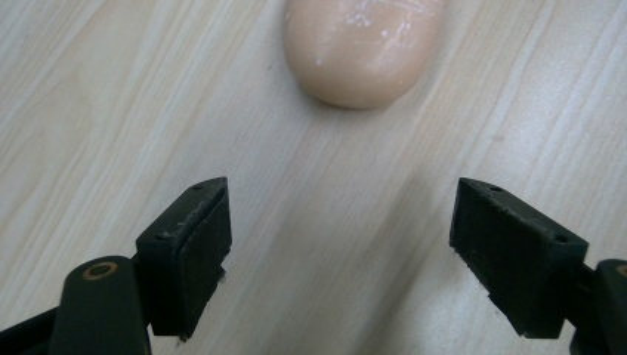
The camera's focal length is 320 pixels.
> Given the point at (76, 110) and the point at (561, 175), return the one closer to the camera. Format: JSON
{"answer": "point at (561, 175)"}
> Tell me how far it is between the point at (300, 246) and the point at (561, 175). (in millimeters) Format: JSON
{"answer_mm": 103}
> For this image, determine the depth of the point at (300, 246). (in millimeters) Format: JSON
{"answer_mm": 128}
